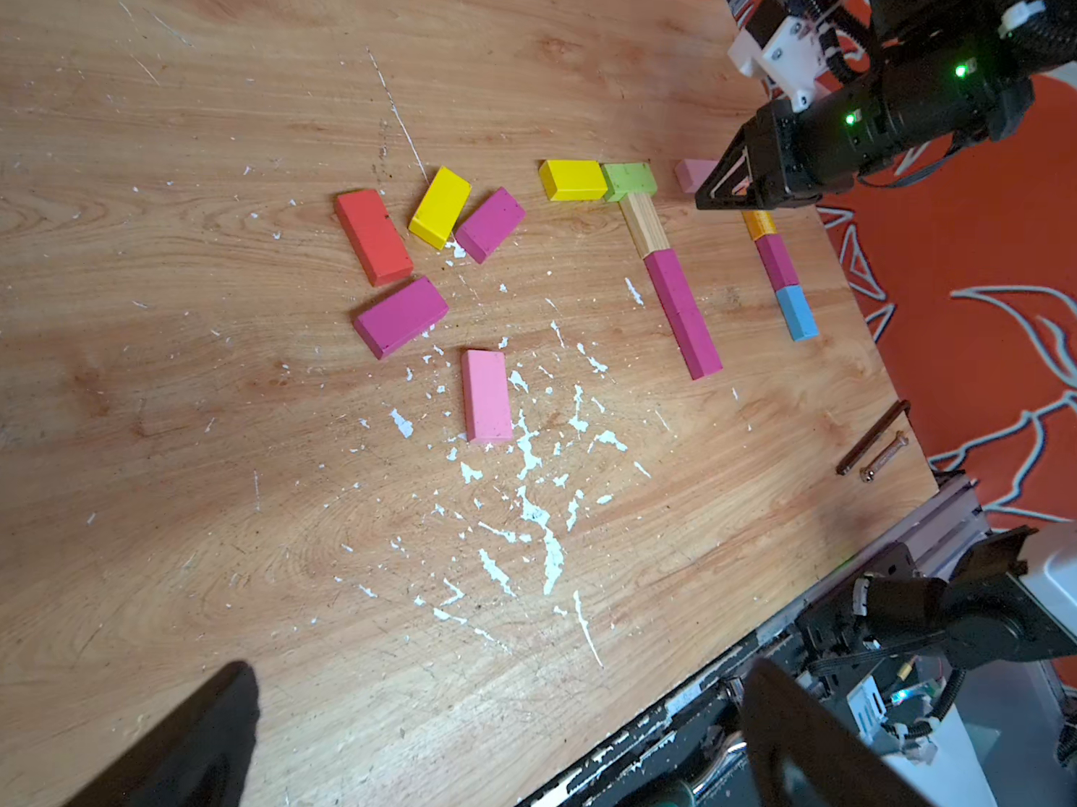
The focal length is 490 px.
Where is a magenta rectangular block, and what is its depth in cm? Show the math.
Pixel: (412, 310)
Endpoints: (365, 341), (438, 292)
Apparent size = √((438 - 365)² + (341 - 292)²) = 88 px
Real size ≈ 6.1 cm
Distance from the camera = focal length · real size / apparent size = 490 · 6.1 / 88 = 34.0 cm
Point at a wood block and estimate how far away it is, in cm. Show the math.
Pixel: (364, 217)
Endpoints: (352, 192), (396, 281)
Apparent size = √((396 - 352)² + (281 - 192)²) = 99 px
Real size ≈ 6.5 cm
Distance from the camera = focal length · real size / apparent size = 490 · 6.5 / 99 = 32.2 cm
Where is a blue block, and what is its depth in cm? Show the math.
Pixel: (793, 299)
Endpoints: (786, 286), (807, 338)
Apparent size = √((807 - 786)² + (338 - 286)²) = 56 px
Real size ≈ 5.9 cm
Distance from the camera = focal length · real size / apparent size = 490 · 5.9 / 56 = 51.6 cm
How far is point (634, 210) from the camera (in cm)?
46.2
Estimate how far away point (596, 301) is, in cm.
42.6
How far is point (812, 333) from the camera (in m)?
0.534
